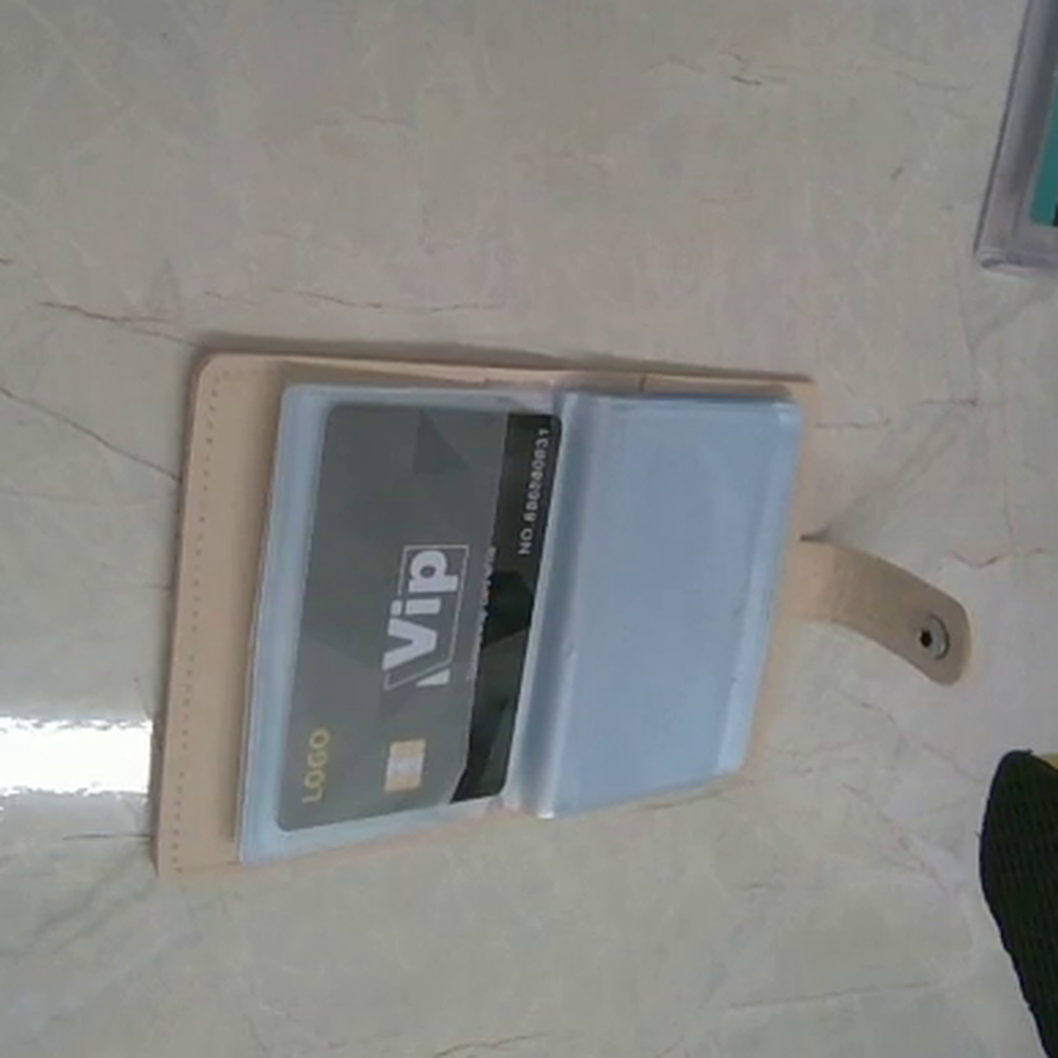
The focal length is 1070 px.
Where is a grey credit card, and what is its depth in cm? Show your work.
Pixel: (432, 497)
Edge pixels: (390, 811), (444, 408)
Span in the image = √((444 - 390)² + (811 - 408)²) = 407 px
True span ≈ 8.4 cm
Distance from the camera = focal length × true span / span in the image = 1070 × 8.4 / 407 = 22.1 cm
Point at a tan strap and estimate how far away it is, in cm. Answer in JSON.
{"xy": [843, 587], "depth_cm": 28.0}
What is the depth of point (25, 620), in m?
0.187
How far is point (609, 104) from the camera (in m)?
0.224
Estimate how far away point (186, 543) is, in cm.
19.5
